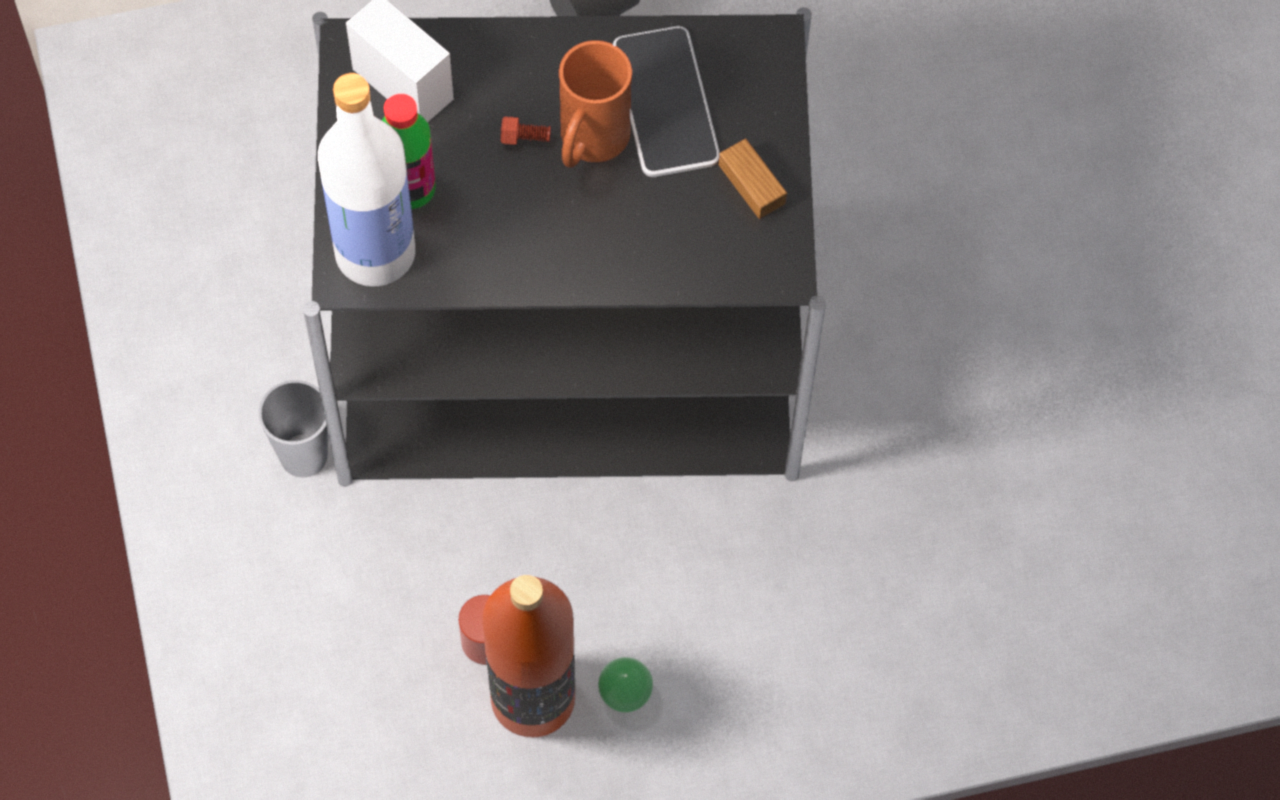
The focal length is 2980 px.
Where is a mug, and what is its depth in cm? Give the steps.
Position in the image: (594, 102)
Edges: (595, 41), (595, 161)
Apparent span = 161 - 41 = 120 px
True span ≈ 12.0 cm
Distance = focal length · true span / apparent span = 2980 · 12.0 / 120 = 298.0 cm
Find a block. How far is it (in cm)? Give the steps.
Position in the image: (752, 178)
Edges: (730, 148), (775, 209)
Apparent span = √((775 - 730)² + (209 - 148)²) = 76 px
True span ≈ 7.6 cm
Distance = focal length · true span / apparent span = 2980 · 7.6 / 76 = 298.0 cm
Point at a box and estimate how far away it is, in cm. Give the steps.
Position in the image: (400, 57)
Edges: (351, 19), (449, 102)
Apparent span = √((449 - 351)² + (102 - 19)²) = 128 px
True span ≈ 12.6 cm
Distance = focal length · true span / apparent span = 2980 · 12.6 / 128 = 293.3 cm
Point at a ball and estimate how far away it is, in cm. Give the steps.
Position in the image: (625, 684)
Edges: (606, 665), (644, 703)
Apparent span = √((644 - 606)² + (703 - 665)²) = 54 px
True span ≈ 5.5 cm
Distance = focal length · true span / apparent span = 2980 · 5.5 / 54 = 303.5 cm
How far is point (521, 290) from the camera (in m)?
2.810
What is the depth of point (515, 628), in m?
2.824
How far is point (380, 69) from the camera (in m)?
2.849
